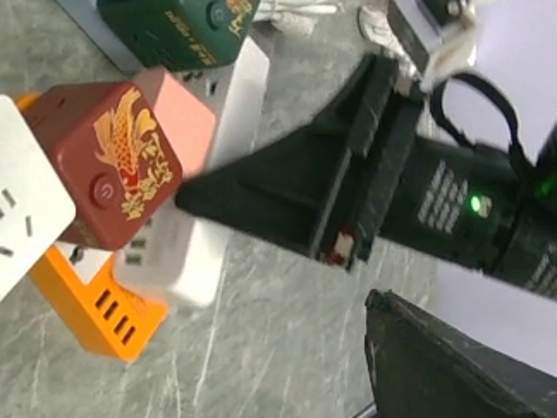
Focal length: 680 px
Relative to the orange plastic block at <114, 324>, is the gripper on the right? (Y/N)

Y.

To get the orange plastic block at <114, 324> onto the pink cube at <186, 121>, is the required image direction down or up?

Up.

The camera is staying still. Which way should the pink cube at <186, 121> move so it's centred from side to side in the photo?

Right.

